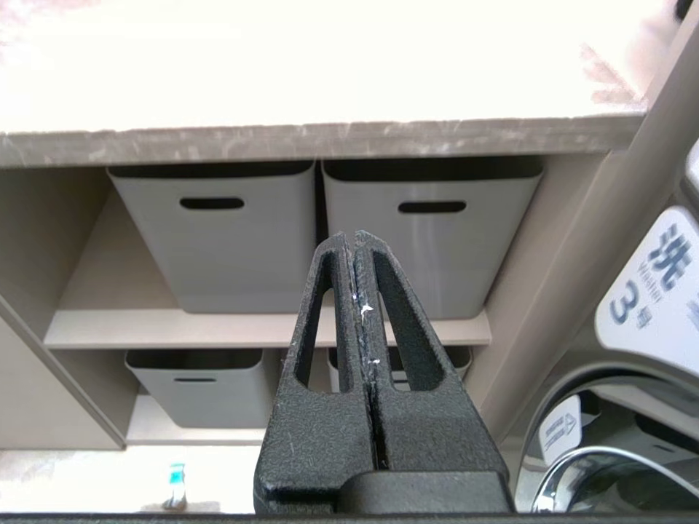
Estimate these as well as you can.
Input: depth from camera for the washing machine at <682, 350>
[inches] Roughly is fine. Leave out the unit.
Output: 14
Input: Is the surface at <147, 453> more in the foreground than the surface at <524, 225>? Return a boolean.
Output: false
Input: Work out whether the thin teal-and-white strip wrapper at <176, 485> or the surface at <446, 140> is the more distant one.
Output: thin teal-and-white strip wrapper at <176, 485>
